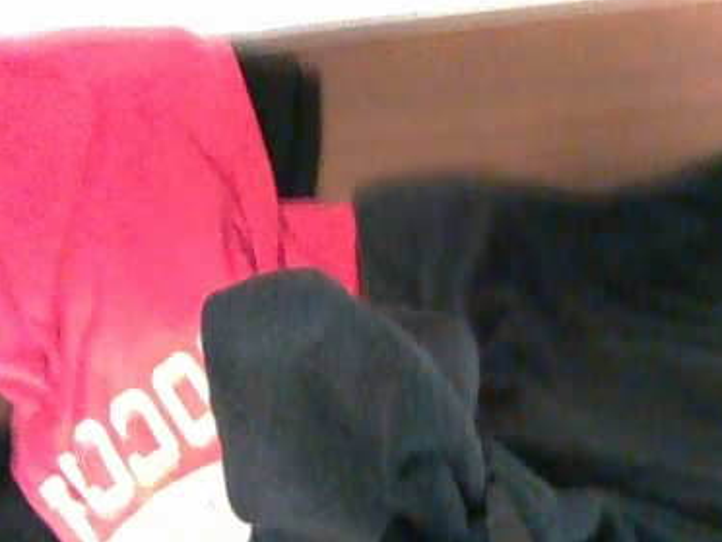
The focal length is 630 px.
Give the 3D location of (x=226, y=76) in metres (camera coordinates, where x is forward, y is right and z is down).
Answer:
(0.500, -0.099, -0.146)

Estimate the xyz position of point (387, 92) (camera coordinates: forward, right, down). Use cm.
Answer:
(50.1, 2.2, -14.0)

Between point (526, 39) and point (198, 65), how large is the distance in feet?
0.835

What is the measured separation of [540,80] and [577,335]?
0.206 meters

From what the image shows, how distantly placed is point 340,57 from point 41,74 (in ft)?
0.712

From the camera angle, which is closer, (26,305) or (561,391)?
(561,391)

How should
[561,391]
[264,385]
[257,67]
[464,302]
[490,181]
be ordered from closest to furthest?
[264,385]
[561,391]
[464,302]
[490,181]
[257,67]

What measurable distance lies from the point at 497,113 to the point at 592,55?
0.094m

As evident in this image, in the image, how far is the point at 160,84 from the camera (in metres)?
0.499

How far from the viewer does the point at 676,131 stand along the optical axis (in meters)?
0.463

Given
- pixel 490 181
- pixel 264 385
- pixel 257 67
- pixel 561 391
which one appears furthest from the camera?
pixel 257 67

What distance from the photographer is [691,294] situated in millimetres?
426

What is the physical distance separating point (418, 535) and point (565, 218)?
1.363ft

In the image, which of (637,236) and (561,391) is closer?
(561,391)

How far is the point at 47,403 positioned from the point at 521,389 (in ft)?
1.010

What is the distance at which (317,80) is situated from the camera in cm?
50.9

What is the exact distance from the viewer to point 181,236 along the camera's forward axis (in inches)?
18.01

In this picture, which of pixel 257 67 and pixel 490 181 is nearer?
pixel 490 181

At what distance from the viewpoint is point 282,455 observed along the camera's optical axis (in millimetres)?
108

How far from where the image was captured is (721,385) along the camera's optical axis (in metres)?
0.393

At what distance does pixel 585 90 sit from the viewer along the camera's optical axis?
1.578 feet

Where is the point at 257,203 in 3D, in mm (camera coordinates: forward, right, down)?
(468, -71, -48)

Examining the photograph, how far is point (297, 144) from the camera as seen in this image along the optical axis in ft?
1.614
